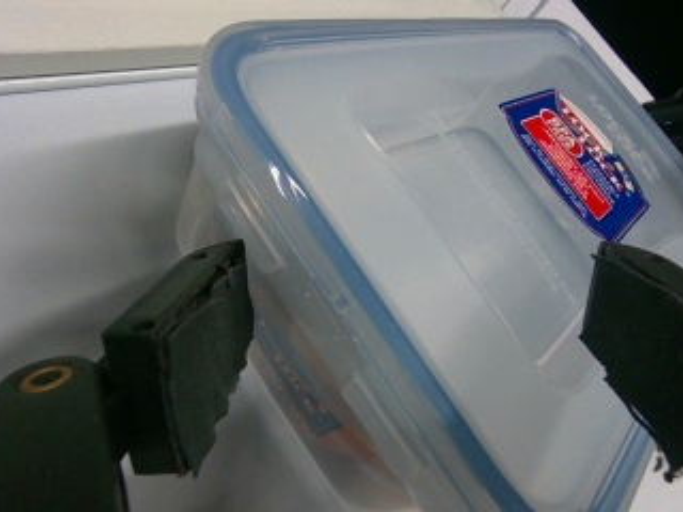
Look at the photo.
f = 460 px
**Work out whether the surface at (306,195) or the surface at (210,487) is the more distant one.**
The surface at (210,487) is farther.

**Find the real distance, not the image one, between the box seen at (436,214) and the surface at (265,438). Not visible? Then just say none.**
Around 77 mm, point to point.

